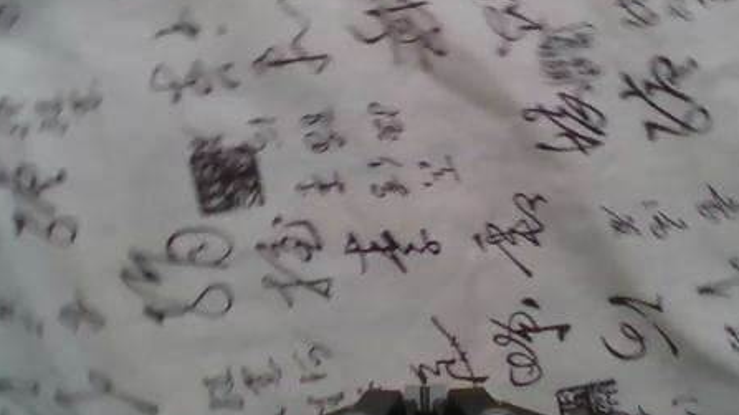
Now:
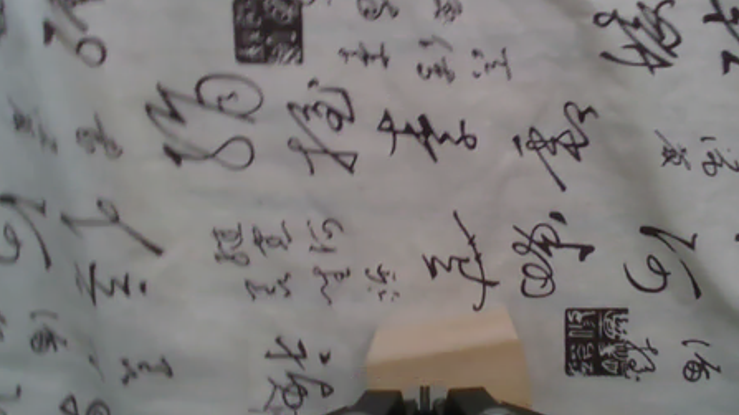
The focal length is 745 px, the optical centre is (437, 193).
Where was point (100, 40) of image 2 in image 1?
[68, 218]
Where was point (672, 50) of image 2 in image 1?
[599, 129]
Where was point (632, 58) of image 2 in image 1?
[565, 144]
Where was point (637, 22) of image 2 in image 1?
[562, 110]
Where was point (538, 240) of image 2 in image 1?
[516, 329]
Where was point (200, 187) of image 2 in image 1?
[185, 340]
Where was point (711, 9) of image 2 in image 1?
[626, 86]
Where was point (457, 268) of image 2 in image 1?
[445, 371]
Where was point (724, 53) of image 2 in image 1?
[647, 123]
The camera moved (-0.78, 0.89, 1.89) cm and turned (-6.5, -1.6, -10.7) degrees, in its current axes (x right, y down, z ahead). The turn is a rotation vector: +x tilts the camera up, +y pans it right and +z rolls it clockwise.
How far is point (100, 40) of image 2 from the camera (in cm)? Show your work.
In image 1: (68, 218)
Lens distortion: small
Without the rotation = (68, 218) rotated by (6.5, 1.6, 10.7) degrees = (100, 67)
Shift in y = 67 - 40 = 27 px
Pixels from centre = 67 - 193 = -126 px
Depth = (focal length * move down - pixels from centre * move ahead) / shift = (745 * 0.89 - (-126) * 1.89) / 27 = (663.05 - (-238.14)) / 27 = 901.19 / 27 = 33.4 cm
